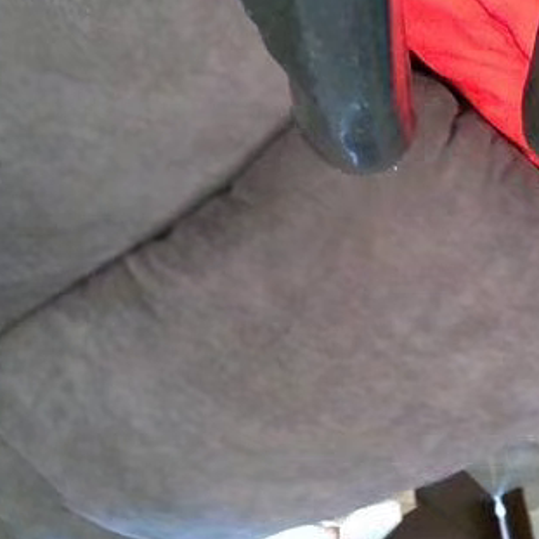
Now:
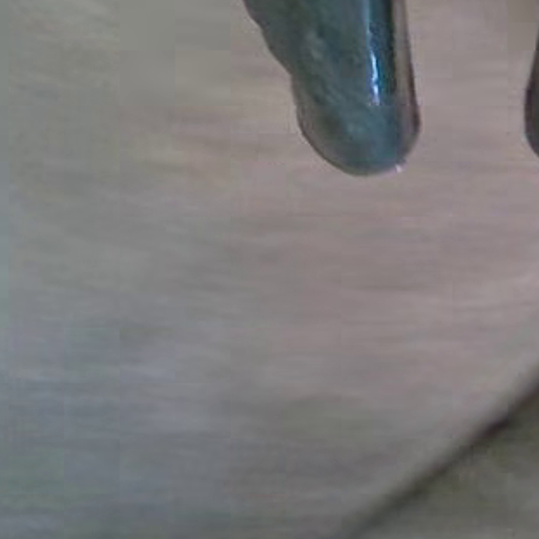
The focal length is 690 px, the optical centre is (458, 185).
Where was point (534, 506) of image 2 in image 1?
[177, 285]
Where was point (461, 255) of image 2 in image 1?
[135, 57]
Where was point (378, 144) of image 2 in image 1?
on the gripper
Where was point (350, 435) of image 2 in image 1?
[32, 197]
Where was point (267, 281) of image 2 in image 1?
out of view
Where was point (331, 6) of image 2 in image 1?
on the gripper
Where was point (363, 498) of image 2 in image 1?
[48, 265]
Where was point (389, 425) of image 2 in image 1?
[68, 196]
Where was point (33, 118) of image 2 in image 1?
out of view
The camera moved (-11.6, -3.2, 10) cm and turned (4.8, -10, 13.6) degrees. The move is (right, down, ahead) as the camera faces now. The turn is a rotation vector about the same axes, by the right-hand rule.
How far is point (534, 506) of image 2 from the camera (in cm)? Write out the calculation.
In image 1: (177, 285)
Lens distortion: small
Without the rotation = (177, 285) rotated by (-4.8, 10, -13.6) degrees = (341, 386)
Disparity in x = 341 - 534 = -193 px
Pixels from centre = 341 - 458 = -117 px
Depth = (focal length · move right - pixels from centre · move ahead) / disparity = (690 · (-11.6) - (-117) · 10) / (-193) = (-8004 - (-1170)) / (-193) = -6834 / (-193) = 35.4 cm
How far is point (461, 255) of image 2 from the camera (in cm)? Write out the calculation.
In image 1: (135, 57)
Lens distortion: small
Without the rotation = (135, 57) rotated by (-4.8, 10, -13.6) degrees = (260, 182)
Disparity in x = 260 - 461 = -201 px
Pixels from centre = 260 - 458 = -198 px
Depth = (focal length · move right - pixels from centre · move ahead) / disparity = (690 · (-11.6) - (-198) · 10) / (-201) = (-8004 - (-1980)) / (-201) = -6024 / (-201) = 30.0 cm
